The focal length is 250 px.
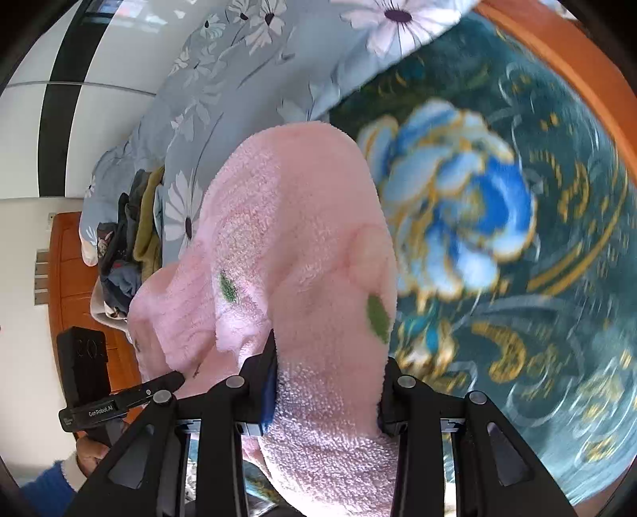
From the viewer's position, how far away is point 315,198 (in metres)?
0.109

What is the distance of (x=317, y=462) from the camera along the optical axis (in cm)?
7.6

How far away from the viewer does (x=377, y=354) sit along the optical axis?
0.278 feet

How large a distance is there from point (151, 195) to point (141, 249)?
131 mm

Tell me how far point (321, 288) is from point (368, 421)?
5.5 centimetres

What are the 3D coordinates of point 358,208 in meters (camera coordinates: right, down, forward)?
(0.019, -0.030, 0.110)

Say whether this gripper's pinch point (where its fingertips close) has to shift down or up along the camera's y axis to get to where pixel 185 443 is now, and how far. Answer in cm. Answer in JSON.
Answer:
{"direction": "down", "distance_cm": 2.0}

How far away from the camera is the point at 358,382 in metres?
0.079

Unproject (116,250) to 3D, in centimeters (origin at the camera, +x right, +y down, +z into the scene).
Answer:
(-54.1, -6.3, 49.8)

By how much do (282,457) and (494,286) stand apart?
0.588 feet

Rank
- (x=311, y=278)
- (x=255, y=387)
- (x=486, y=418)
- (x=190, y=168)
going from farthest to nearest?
(x=190, y=168) > (x=311, y=278) > (x=255, y=387) > (x=486, y=418)

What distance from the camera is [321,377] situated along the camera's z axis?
0.083 m

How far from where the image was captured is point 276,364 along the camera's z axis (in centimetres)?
9.2

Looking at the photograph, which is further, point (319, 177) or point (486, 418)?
point (319, 177)

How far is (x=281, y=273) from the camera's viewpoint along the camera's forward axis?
0.111m

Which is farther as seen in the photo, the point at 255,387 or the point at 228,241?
the point at 228,241

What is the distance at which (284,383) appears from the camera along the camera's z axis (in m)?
0.086

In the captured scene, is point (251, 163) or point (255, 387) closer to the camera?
point (255, 387)

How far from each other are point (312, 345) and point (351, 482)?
59mm

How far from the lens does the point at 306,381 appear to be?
0.084 meters

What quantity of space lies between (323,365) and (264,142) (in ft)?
0.381

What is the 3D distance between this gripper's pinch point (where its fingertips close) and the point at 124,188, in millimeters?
1281

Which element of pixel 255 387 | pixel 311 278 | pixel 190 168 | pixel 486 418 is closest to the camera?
pixel 486 418

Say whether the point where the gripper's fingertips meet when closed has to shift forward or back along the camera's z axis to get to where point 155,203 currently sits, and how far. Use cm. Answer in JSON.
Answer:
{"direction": "forward", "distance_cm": 32.9}

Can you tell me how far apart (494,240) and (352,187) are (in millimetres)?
124

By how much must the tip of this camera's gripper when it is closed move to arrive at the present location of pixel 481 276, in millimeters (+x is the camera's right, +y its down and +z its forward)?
(126, -34, 29)

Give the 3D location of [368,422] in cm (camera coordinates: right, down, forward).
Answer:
(1.8, 5.1, 7.2)
